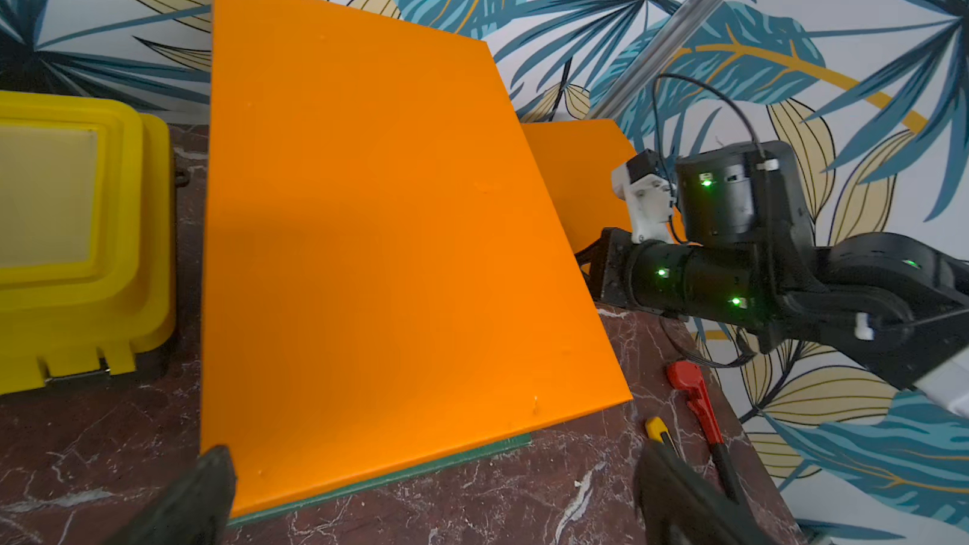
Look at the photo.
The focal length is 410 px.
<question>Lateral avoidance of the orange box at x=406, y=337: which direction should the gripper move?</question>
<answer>right</answer>
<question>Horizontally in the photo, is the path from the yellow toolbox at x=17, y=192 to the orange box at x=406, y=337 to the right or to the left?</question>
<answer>right</answer>
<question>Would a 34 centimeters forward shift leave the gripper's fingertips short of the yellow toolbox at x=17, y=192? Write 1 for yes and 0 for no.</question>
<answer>0</answer>
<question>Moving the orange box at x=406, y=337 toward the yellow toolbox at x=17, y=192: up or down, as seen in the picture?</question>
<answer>up</answer>
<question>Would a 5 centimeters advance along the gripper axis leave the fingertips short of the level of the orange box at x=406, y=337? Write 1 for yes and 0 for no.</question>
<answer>1</answer>
